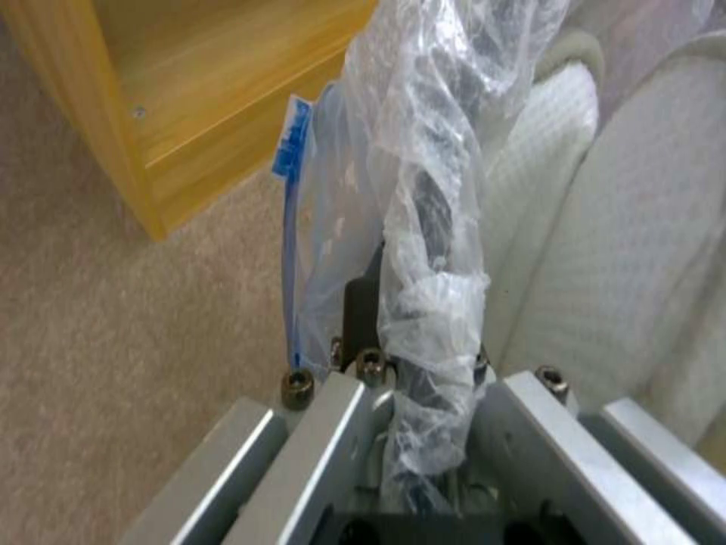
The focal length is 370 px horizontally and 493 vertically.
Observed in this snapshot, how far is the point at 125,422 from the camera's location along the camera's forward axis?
0.384m

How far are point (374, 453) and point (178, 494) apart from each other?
0.156 ft

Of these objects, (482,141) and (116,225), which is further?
(116,225)

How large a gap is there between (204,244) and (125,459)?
209 millimetres

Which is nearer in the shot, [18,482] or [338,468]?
[338,468]

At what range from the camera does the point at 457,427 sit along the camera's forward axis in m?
0.096

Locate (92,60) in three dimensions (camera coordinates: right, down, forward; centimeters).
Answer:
(-26.1, -15.6, 35.3)

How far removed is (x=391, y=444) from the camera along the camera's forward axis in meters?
0.095

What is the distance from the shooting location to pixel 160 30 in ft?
1.720

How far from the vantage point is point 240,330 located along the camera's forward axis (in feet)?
1.455

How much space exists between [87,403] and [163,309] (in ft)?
0.342

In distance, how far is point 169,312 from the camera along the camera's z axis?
1.440 feet

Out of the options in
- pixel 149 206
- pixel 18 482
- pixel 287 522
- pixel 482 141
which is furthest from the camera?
pixel 149 206

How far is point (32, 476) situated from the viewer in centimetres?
35.8

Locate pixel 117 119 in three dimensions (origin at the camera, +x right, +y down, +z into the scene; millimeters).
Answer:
(-256, -122, 382)

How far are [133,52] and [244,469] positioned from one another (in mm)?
567

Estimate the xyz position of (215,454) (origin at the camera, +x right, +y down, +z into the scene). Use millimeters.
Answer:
(-31, 29, 78)

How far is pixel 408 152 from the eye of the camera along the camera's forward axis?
0.106m

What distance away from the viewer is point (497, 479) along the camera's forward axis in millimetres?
94

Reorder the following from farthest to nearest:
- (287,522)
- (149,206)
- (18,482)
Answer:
1. (149,206)
2. (18,482)
3. (287,522)

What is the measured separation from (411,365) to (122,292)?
0.457 m

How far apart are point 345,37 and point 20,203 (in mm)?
492

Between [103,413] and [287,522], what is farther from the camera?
[103,413]
